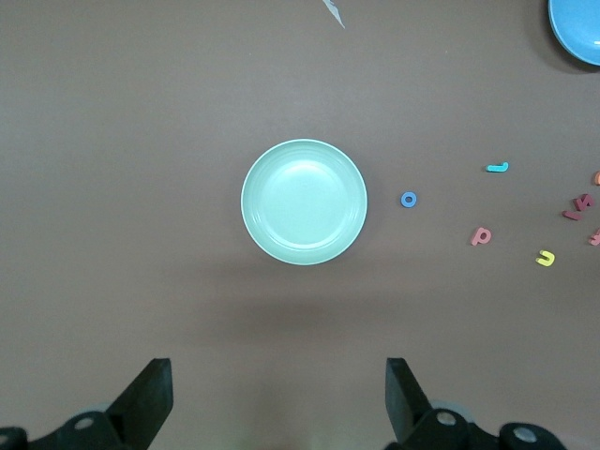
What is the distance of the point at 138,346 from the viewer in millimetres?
629

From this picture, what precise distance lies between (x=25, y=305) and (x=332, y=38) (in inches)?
26.49

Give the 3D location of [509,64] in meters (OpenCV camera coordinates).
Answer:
(0.320, -0.256, 0.558)

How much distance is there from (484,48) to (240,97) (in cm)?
38.3

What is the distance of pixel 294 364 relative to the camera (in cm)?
63.3

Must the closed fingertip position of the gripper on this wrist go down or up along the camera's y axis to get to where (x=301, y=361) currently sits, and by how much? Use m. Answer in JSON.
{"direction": "down", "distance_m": 0.169}

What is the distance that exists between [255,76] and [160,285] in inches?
14.76

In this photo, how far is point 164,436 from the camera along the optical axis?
2.149 feet

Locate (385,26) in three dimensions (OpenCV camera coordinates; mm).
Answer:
(126, -308, 549)

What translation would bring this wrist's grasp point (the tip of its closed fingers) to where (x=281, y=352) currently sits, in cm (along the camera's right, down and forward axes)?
(-2.6, 15.1, 46.6)

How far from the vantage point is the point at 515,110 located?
1.866 feet

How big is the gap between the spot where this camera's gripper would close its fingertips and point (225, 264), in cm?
45.8

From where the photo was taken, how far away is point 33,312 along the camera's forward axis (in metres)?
0.62

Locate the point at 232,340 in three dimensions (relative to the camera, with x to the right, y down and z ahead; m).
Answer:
(-0.121, 0.193, 0.627)

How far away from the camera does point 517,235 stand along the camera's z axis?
600 mm

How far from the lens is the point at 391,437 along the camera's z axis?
2.148ft

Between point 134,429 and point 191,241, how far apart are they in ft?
1.64

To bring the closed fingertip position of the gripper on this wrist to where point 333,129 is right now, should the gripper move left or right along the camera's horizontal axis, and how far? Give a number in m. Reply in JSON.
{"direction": "right", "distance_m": 0.058}

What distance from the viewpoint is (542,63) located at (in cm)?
55.8

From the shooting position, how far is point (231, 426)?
0.65 m

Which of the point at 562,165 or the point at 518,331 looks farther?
the point at 518,331

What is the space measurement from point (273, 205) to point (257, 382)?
1.035 feet

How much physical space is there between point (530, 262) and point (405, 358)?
0.27m

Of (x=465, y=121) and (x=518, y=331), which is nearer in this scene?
(x=465, y=121)
